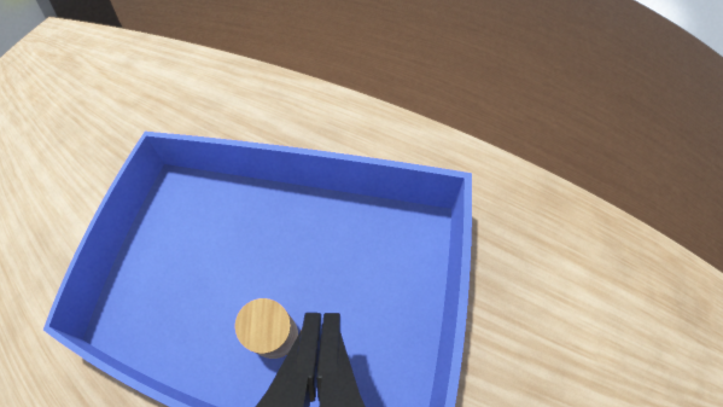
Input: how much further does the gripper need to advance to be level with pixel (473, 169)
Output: 10.4 cm
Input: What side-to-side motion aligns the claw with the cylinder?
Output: left: 2.7 cm
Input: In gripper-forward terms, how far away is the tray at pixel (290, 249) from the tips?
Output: 6.1 cm
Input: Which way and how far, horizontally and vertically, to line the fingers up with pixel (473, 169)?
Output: right: 9.7 cm, then up: 4.8 cm
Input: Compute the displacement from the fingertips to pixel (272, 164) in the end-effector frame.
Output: left: 3.6 cm, then up: 5.3 cm, then forward: 8.6 cm
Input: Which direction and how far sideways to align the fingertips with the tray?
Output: left: 2.3 cm
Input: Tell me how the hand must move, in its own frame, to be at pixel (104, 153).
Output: left: 20.5 cm, then up: 5.7 cm, then forward: 13.2 cm
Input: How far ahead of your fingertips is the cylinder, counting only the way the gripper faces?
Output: 0.7 cm
